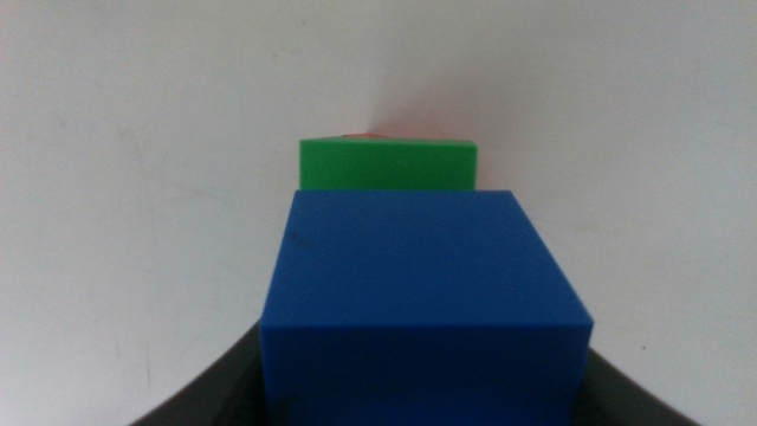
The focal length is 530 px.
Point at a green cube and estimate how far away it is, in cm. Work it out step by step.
Pixel: (387, 165)
Opposite edges: (299, 163), (476, 163)
Apparent span = 476 - 299 = 177 px
Actual span: about 5.2 cm
Depth = focal length * actual span / apparent span = 530 * 5.2 / 177 = 15.6 cm
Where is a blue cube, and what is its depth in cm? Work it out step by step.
Pixel: (422, 299)
Opposite edges: (265, 308), (583, 308)
Apparent span = 583 - 265 = 318 px
Actual span: about 5.1 cm
Depth = focal length * actual span / apparent span = 530 * 5.1 / 318 = 8.5 cm
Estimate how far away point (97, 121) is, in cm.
25.7
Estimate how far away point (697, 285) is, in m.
0.242
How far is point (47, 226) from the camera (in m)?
0.265
